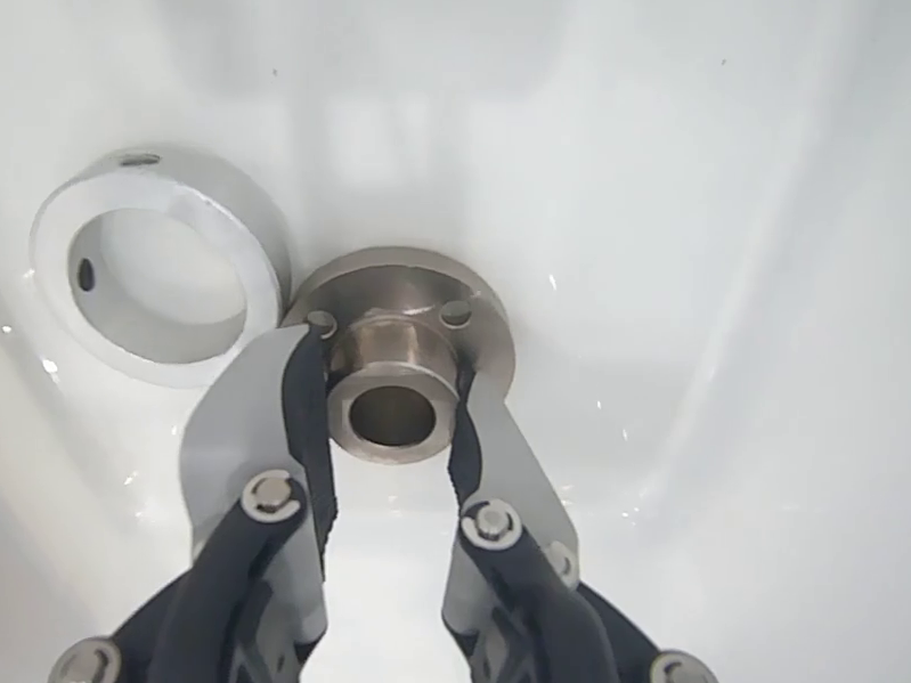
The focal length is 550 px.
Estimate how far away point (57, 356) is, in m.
0.143
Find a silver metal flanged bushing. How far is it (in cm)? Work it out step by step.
Position in the image: (399, 317)
Endpoints: (328, 380), (503, 309)
Size in pixels = √((503 - 328)² + (380 - 309)²) = 189 px
True size ≈ 4.1 cm
Depth = focal length × true size / size in pixels = 550 × 4.1 / 189 = 11.9 cm
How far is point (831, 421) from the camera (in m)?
0.139
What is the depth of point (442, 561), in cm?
19.0
